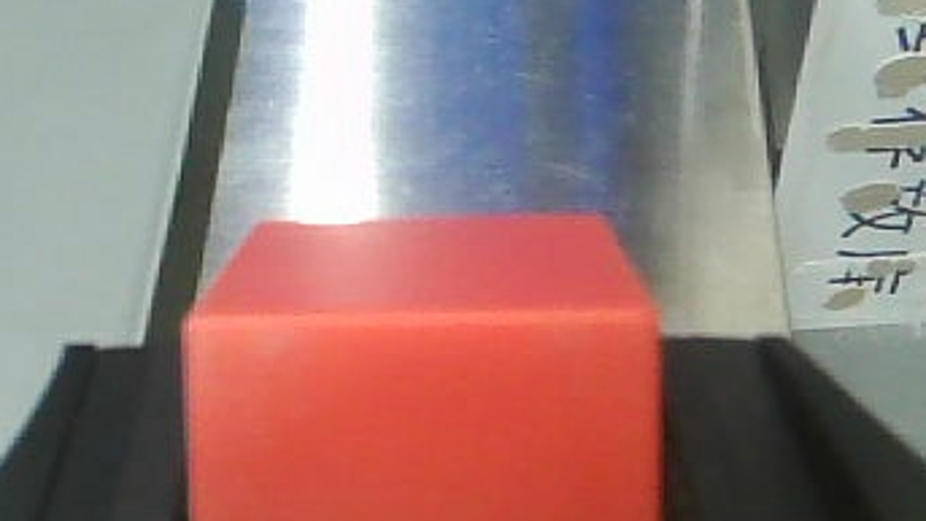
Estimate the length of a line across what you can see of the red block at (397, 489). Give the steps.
Actual size ≈ 3.2 cm
Endpoints: (190, 489), (657, 489)
Apparent size = 657 - 190 = 467 px
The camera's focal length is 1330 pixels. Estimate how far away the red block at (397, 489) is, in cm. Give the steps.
Depth = focal length × actual size / apparent size = 1330 × 3.2 / 467 = 9.1 cm
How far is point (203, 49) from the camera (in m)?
0.328
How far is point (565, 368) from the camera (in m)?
0.092
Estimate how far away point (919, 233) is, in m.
1.045
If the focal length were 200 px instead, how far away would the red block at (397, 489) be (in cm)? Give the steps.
Depth = focal length × actual size / apparent size = 200 × 3.2 / 467 = 1.4 cm
